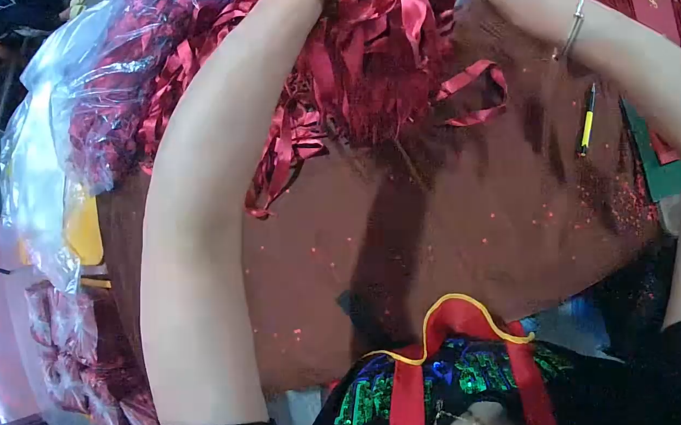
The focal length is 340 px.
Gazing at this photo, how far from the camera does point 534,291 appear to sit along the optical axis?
397 mm

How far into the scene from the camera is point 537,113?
0.412 metres

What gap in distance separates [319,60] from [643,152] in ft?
1.637

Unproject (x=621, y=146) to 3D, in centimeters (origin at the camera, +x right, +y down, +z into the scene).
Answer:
(43.9, -9.6, 38.1)

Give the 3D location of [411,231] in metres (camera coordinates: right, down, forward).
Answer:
(0.094, 0.027, 0.440)

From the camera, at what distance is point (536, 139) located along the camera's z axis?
0.411 metres

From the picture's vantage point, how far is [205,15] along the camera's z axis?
43.9 centimetres

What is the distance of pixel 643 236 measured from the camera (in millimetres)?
374

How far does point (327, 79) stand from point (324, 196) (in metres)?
0.568

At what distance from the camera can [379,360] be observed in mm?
267

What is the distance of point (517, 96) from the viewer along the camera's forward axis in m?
0.418

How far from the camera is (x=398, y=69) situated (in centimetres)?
30.8

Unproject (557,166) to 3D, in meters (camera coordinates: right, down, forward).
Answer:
(0.309, -0.062, 0.405)

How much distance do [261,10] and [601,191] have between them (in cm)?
50.0

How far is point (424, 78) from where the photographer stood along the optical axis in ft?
1.066
